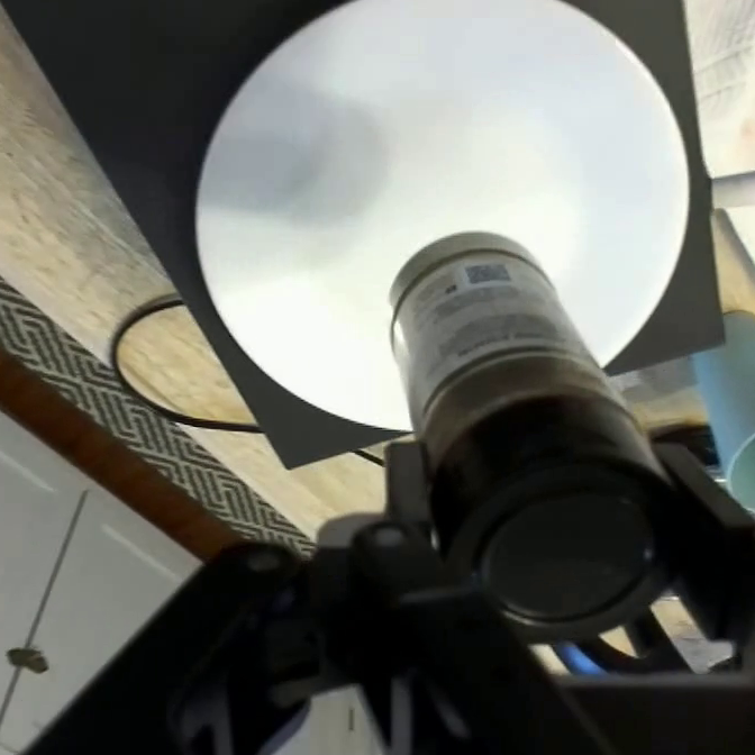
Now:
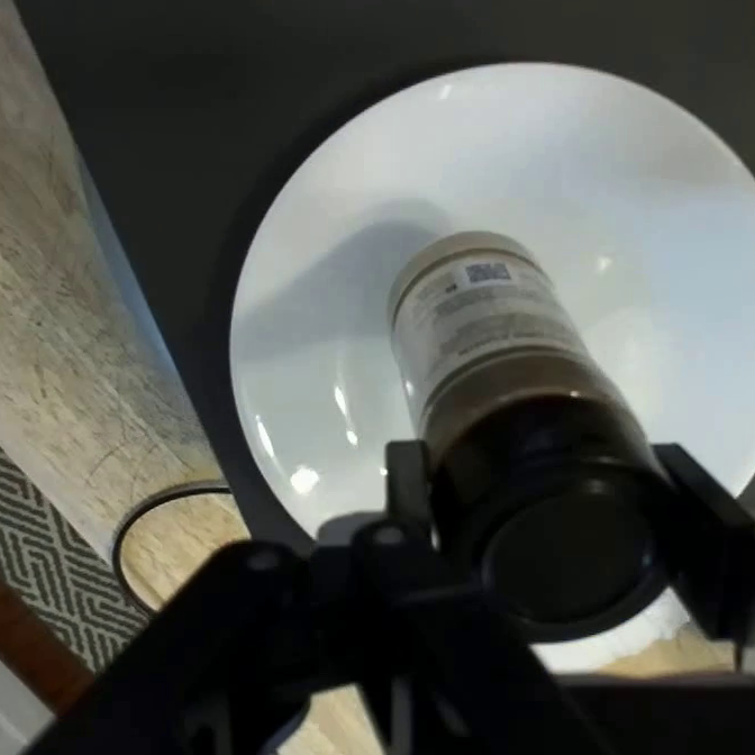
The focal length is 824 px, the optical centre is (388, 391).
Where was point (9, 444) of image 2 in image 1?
[1, 267]
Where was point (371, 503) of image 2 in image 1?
[333, 354]
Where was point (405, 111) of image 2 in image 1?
[337, 27]
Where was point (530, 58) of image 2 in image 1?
out of view
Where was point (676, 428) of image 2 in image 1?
[586, 285]
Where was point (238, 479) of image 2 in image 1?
[219, 335]
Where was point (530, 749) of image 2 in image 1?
on the gripper
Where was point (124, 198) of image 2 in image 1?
[86, 101]
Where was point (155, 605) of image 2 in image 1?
[157, 397]
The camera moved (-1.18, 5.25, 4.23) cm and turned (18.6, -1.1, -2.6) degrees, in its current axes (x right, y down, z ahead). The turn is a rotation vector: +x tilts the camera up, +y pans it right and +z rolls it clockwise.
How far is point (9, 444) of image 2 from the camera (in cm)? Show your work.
Same point in image 1: (1, 267)
Lens distortion: small
Without the rotation = (1, 267) rotated by (-18.6, 1.1, 2.6) degrees = (20, 520)
Shift in y = 520 - 444 = 76 px
Pixels from centre = 520 - 391 = 129 px
Depth = (focal length × move down - pixels from centre × move ahead) / shift = (824 × 5.25 - 129 × 4.23) / 76 = (4326 - 545.67) / 76 = 3780.33 / 76 = 49.7 cm
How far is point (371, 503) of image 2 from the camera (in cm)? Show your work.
Same point in image 1: (333, 354)
Lens distortion: small
Without the rotation = (333, 354) rotated by (-18.6, 1.1, 2.6) degrees = (343, 625)
Shift in y = 625 - 503 = 122 px
Pixels from centre = 625 - 391 = 234 px
Depth = (focal length × move down - pixels from centre × move ahead) / shift = (824 × 5.25 - 234 × 4.23) / 122 = (4326 - 989.82) / 122 = 3336.18 / 122 = 27.3 cm
